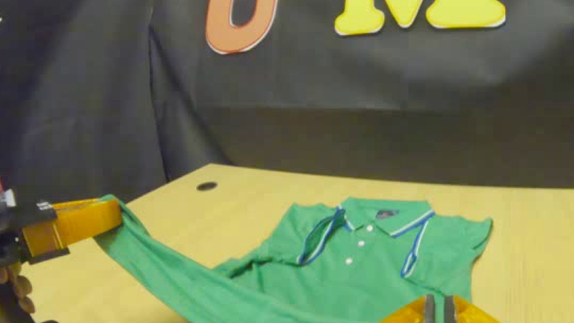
Prompt: Seen from the camera, which is farther off, the spot at pixel column 170, row 147 or the spot at pixel column 529, row 245?
Response: It would be the spot at pixel column 170, row 147.

Prompt: depth of the shirt seen at column 369, row 266
Response: Roughly 434 millimetres from the viewpoint.

Prompt: Does the spot at pixel column 387, row 114 fall at a range of less than 1200 millimetres from the camera? (Y/N)
Response: Y

Prompt: Which one's further back, the spot at pixel column 283, row 264 or the spot at pixel column 331, row 111?
Response: The spot at pixel column 331, row 111 is deeper.

Prompt: which one is more distant the spot at pixel column 544, row 295 or the spot at pixel column 404, row 245
Response: The spot at pixel column 404, row 245 is the more distant one.

